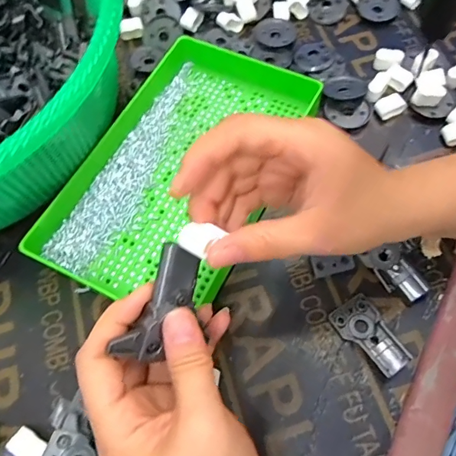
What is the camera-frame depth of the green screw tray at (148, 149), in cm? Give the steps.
Opposite edges: (260, 61), (85, 286)
Physical size across the line of sight ≈ 24.3 cm
Apparent size = √((260 − 85)² + (286 − 61)²) = 285 px
Focal length ≈ 420 px
Depth = focal length × physical size / apparent size = 420 × 24.3 / 285 = 35.8 cm
